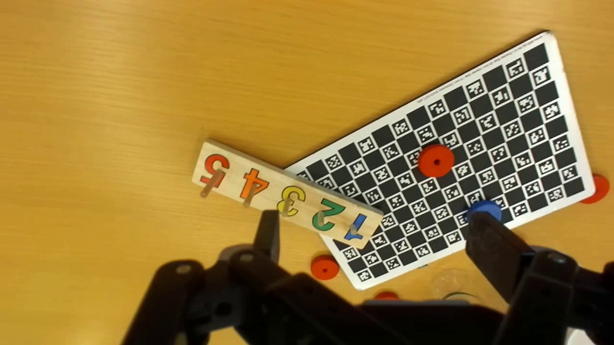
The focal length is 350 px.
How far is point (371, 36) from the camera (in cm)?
33.2
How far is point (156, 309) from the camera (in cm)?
9.0
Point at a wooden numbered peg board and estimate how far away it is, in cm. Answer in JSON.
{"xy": [276, 186], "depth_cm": 38.9}
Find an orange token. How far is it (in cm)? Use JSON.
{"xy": [435, 158], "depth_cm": 37.3}
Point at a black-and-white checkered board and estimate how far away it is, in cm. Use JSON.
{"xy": [497, 114], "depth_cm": 36.1}
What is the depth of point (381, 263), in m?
0.445
